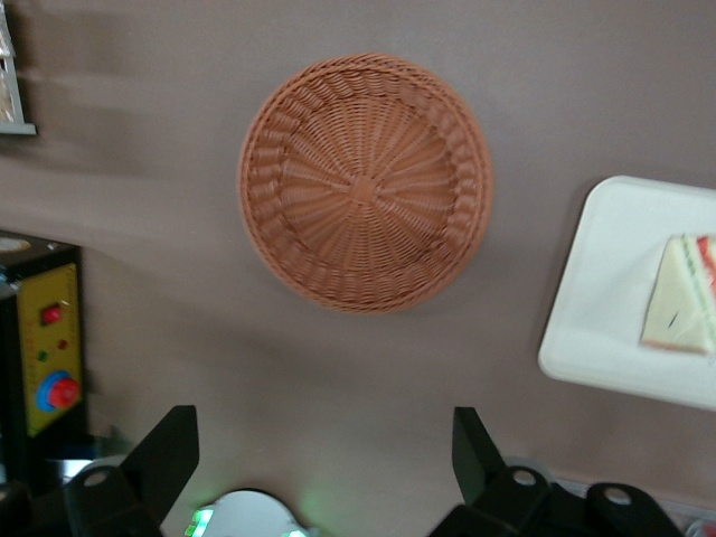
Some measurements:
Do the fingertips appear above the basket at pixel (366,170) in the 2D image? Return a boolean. False.
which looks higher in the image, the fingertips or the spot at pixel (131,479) In the image, the fingertips appear higher than the spot at pixel (131,479).
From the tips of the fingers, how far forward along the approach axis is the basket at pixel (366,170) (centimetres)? I'd say 39 cm.
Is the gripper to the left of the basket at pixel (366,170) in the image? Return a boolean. True
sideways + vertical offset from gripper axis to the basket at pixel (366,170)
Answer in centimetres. It's 2 cm right and 12 cm up in the gripper's frame.
